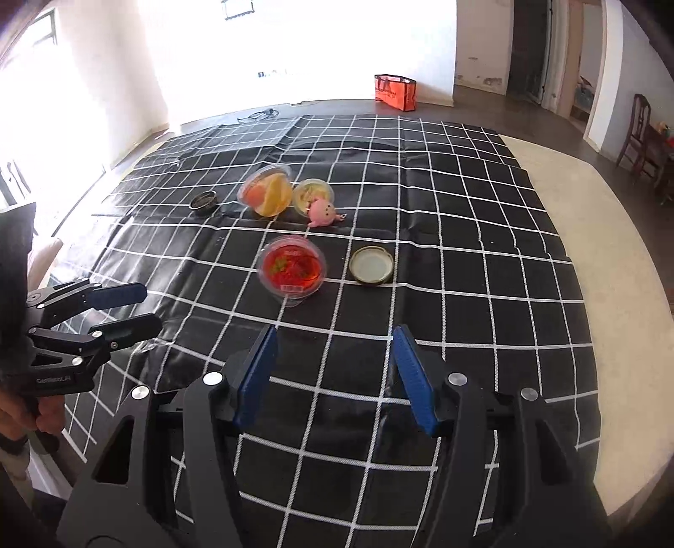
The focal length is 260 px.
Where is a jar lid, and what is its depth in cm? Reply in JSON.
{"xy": [371, 265], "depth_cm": 24.0}
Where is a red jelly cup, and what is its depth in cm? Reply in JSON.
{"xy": [292, 269], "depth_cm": 21.6}
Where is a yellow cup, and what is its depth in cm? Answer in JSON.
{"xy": [313, 194], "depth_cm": 28.3}
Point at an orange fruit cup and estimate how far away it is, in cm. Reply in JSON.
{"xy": [266, 190], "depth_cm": 27.4}
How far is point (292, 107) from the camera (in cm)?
188.4
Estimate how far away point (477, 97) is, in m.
2.019
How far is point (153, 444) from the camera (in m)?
0.046
